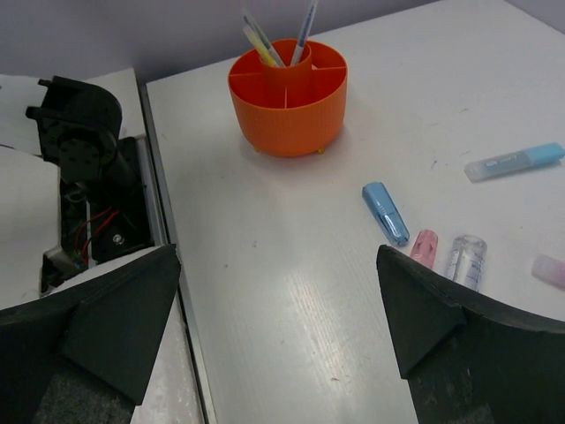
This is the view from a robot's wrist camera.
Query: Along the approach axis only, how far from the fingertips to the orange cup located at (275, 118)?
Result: approximately 0.251 m
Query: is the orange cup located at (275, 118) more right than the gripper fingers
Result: no
